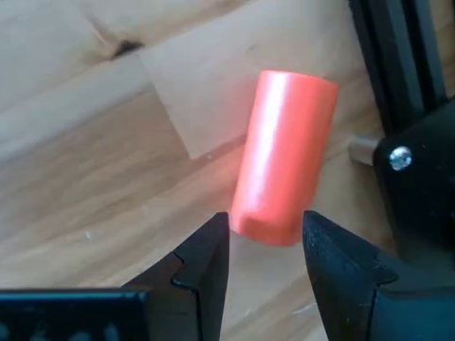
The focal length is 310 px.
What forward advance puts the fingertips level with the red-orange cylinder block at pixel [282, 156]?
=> 0.011 m
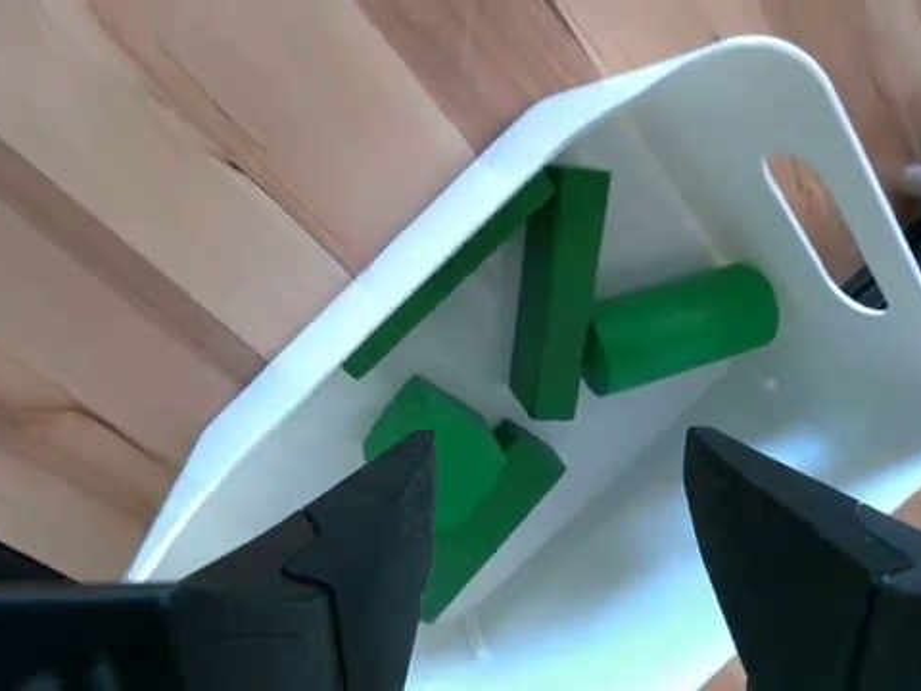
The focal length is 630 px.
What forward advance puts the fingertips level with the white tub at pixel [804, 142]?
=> 0.047 m
